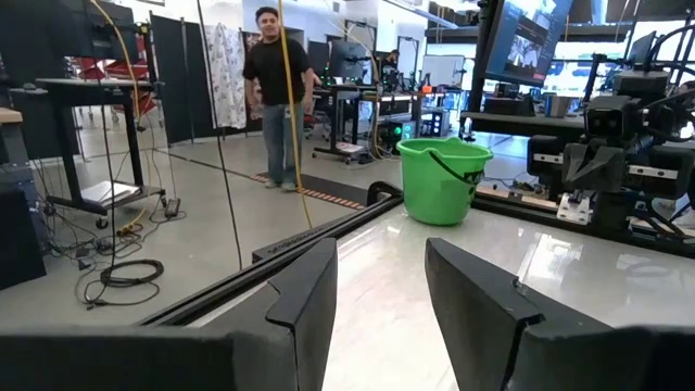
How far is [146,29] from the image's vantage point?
2.465 meters

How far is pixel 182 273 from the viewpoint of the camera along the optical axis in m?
1.940

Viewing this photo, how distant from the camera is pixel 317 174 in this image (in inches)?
153.61

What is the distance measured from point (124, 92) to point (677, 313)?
3101mm

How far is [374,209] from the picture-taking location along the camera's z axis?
2.154 ft

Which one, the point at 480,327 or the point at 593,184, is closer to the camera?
the point at 480,327

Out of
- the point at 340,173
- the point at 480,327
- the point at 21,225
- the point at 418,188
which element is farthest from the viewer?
the point at 340,173

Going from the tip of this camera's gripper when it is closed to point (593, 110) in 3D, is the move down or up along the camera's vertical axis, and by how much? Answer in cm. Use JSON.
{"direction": "up", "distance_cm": 13.8}

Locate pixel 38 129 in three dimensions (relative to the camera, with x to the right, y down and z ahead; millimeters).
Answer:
(-2166, -482, 2421)

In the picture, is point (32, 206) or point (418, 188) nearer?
point (418, 188)

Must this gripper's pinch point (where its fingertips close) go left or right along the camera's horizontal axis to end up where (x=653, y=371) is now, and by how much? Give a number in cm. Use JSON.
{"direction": "right", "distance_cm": 2.1}

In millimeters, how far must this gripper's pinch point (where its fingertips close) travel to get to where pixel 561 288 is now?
440

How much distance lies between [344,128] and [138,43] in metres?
2.758

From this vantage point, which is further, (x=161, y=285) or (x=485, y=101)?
(x=161, y=285)

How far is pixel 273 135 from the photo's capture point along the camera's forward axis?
10.497ft

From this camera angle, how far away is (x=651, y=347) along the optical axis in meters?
0.035

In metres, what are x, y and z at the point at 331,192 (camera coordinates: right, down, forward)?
(-0.177, -0.060, 3.337)

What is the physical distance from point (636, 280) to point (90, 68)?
3.289 m

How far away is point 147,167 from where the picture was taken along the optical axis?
3516 millimetres

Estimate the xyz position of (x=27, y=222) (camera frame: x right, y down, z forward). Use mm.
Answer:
(-1637, 116, 1768)

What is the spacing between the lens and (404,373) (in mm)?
308

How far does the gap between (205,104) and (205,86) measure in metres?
0.259

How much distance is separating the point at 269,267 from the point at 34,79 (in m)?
2.739

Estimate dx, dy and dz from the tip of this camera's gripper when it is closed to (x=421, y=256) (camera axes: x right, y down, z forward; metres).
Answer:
(0.094, 0.065, 0.406)

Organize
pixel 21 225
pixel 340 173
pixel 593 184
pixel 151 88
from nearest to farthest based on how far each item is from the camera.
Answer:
pixel 593 184 → pixel 21 225 → pixel 151 88 → pixel 340 173

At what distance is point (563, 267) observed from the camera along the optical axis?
503mm

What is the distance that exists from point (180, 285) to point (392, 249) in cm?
164.3
